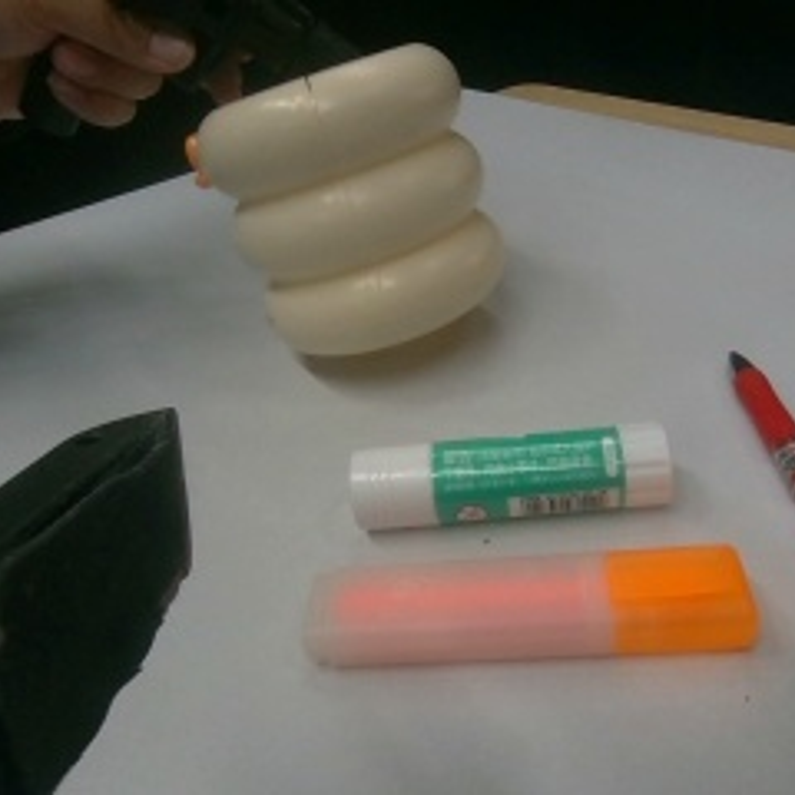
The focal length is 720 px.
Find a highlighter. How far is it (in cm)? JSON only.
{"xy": [621, 604], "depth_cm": 17.8}
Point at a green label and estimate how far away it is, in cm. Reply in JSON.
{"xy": [538, 472], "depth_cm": 21.2}
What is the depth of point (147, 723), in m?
0.186
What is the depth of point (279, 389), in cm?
30.2
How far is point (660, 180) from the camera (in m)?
0.427
